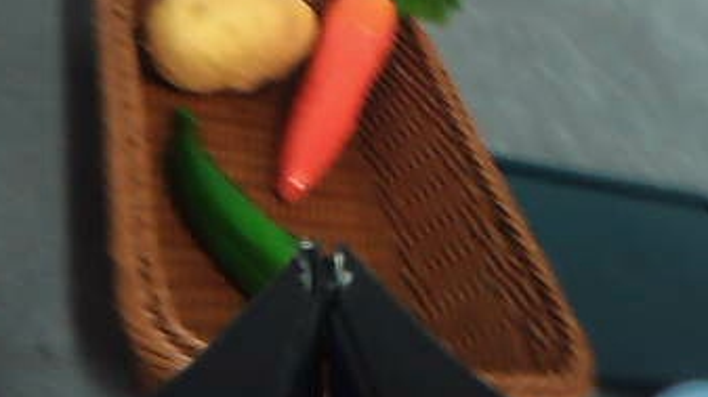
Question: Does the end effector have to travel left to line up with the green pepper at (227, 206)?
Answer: Yes

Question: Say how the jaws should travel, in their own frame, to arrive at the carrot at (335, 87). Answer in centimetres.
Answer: The TCP reaches the carrot at (335, 87) after a tool-frame translation of 0.5 centimetres to the right, 9.7 centimetres down and 33.5 centimetres forward.

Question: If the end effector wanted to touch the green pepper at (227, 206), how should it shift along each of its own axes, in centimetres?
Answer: Move the gripper 4.1 centimetres to the left, 11.8 centimetres down and 24.5 centimetres forward.

